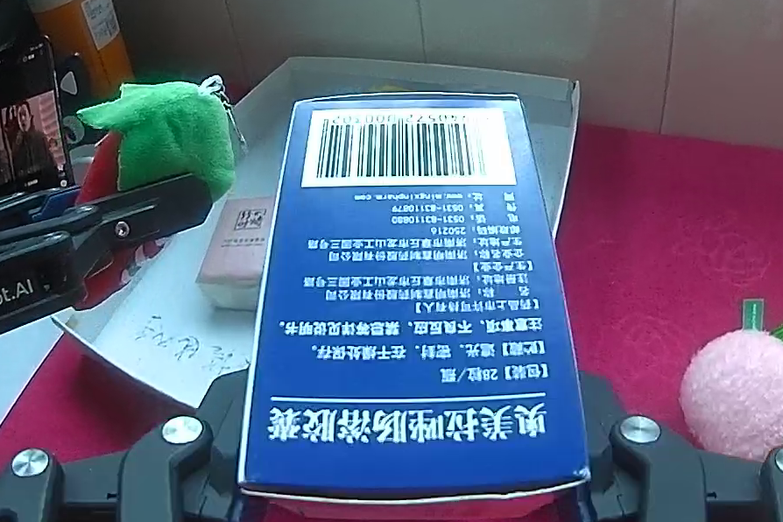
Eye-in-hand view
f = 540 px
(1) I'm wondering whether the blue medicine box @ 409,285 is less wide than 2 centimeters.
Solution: no
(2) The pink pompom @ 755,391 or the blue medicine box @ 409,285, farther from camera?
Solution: the pink pompom
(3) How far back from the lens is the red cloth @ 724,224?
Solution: about 31.0 centimeters
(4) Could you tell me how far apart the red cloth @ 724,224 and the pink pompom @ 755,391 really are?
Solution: about 16.3 centimeters
